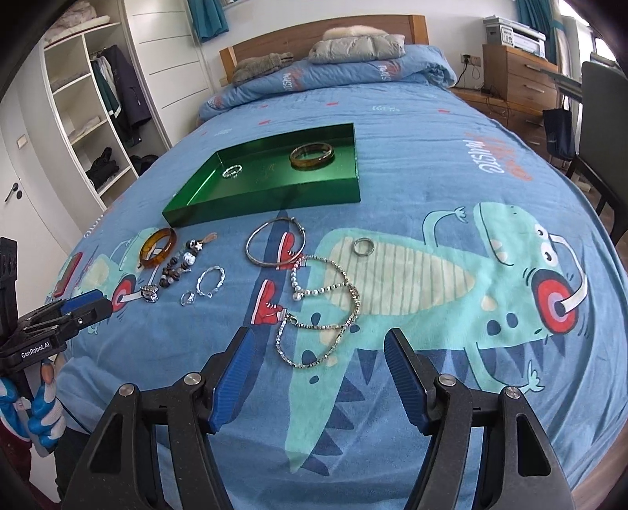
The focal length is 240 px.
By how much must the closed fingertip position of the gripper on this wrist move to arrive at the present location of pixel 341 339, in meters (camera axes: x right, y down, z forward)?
(0.016, 0.020, 0.055)

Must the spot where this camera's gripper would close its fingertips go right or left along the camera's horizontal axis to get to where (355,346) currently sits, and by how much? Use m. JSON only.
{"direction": "right", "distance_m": 0.026}

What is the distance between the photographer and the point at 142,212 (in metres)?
0.446

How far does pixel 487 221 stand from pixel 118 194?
1.952m

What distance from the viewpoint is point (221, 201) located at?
0.295 meters

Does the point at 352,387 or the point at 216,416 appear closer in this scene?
the point at 216,416

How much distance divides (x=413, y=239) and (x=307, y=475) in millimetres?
230

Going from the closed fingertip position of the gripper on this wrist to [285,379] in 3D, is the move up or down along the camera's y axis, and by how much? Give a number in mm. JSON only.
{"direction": "down", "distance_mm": 51}

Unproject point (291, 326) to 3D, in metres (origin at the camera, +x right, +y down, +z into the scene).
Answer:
(-0.024, 0.049, 0.199)

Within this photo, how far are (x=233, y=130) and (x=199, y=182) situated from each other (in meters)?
0.443

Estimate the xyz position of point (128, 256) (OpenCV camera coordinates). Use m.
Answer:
(-0.350, -0.021, 0.342)

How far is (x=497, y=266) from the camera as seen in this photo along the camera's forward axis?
0.186 meters

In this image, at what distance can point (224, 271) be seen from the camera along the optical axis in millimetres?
256

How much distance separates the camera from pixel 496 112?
99.9cm

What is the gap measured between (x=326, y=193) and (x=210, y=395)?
0.251 metres

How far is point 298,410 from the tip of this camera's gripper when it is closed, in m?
0.077

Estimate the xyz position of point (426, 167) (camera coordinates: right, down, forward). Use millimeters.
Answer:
(158, -150, 314)

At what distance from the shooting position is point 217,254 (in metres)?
0.276

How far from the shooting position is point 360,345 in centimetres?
17.7

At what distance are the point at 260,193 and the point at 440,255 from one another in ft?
0.713

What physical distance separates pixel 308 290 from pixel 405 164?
0.249m

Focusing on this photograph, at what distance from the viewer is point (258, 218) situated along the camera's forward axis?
11.76 inches

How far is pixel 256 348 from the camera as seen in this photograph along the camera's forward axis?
193mm

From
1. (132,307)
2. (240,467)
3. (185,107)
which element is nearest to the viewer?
(240,467)

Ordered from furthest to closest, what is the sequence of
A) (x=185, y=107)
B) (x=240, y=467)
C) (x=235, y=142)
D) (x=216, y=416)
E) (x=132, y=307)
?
(x=185, y=107) → (x=235, y=142) → (x=132, y=307) → (x=240, y=467) → (x=216, y=416)

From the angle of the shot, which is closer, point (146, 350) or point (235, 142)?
point (146, 350)
